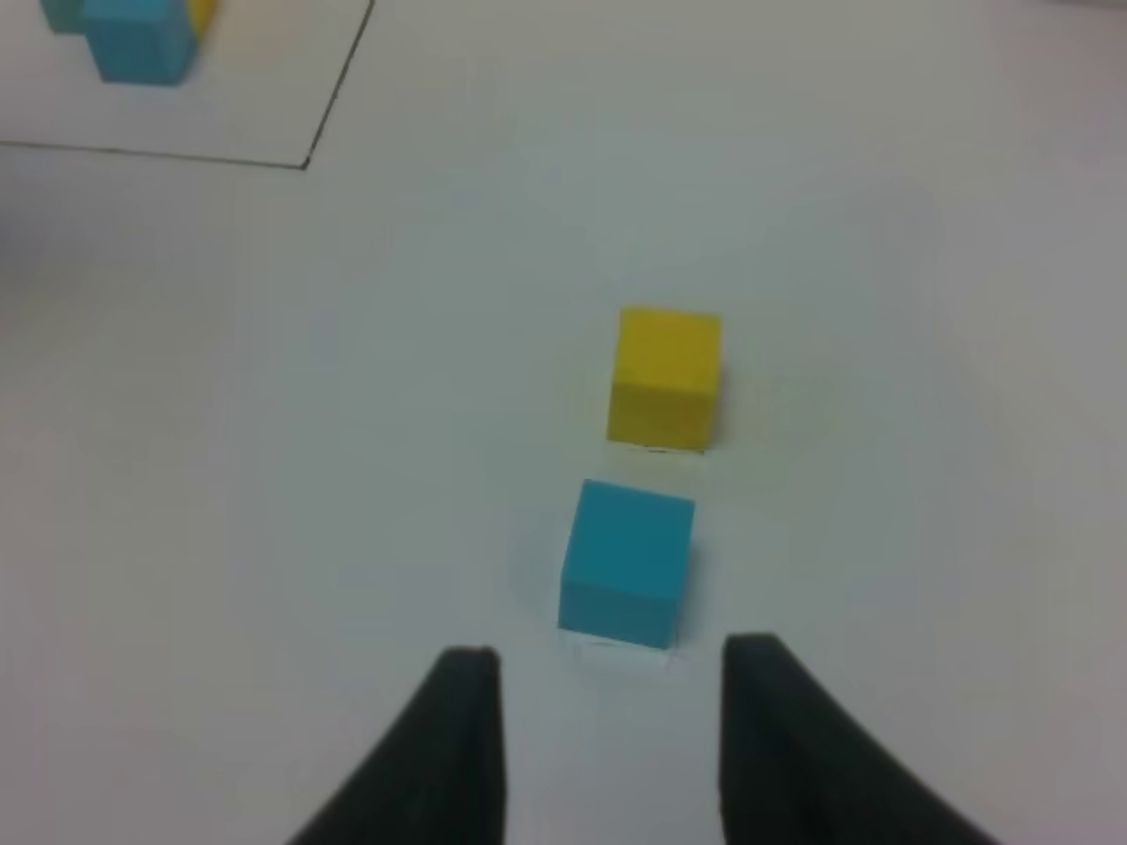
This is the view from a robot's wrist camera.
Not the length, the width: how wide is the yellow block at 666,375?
4.1 cm
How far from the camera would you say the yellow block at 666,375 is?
41.3 cm
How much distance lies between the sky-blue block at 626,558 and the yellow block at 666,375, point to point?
8.2 cm
